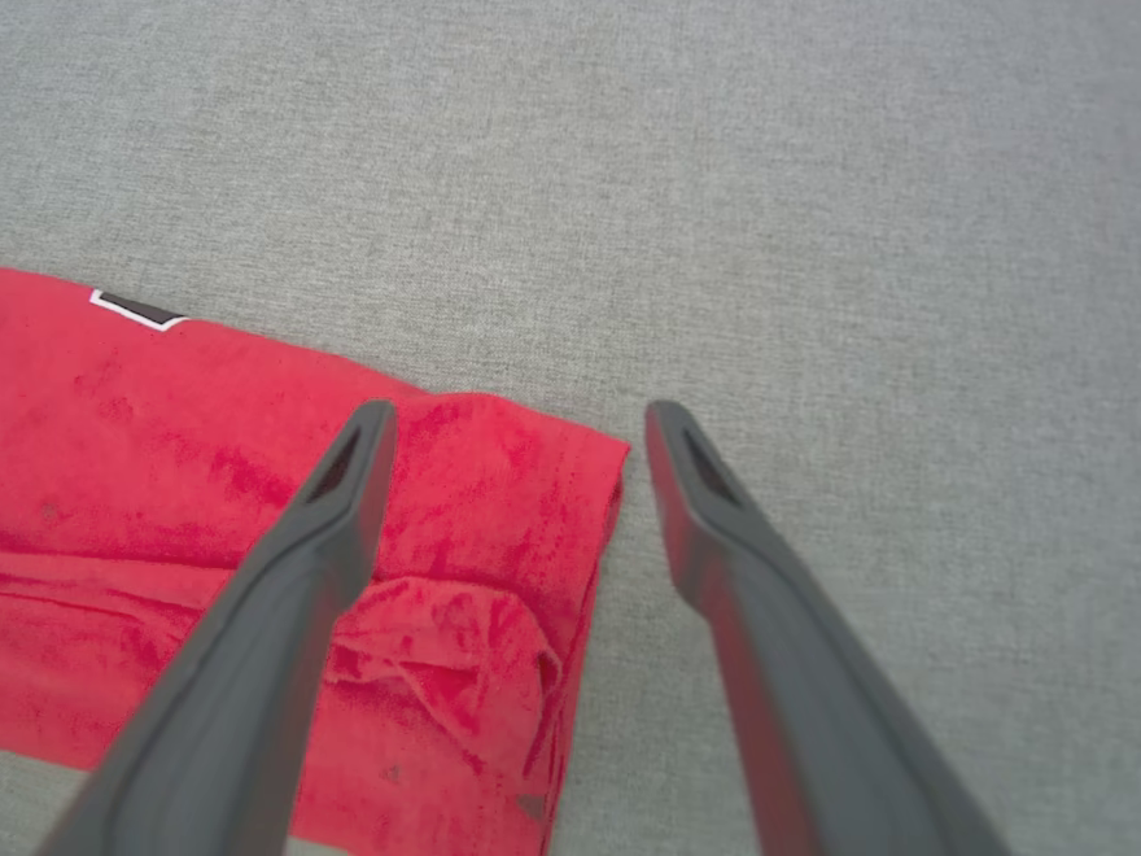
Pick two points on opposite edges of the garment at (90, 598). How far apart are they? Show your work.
Physical size ≈ 13.2 cm
Opposite edges: (47, 758), (169, 313)
Apparent size = √((169 - 47)² + (758 - 313)²) = 461 px
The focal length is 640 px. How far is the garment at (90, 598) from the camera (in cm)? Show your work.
Distance from the camera = focal length × physical size / apparent size = 640 × 13.2 / 461 = 18.3 cm
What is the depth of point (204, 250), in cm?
22.0
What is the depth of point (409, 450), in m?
0.182
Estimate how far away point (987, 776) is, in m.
0.165
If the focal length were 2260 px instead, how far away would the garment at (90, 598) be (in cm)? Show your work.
Distance from the camera = focal length × physical size / apparent size = 2260 × 13.2 / 461 = 64.7 cm
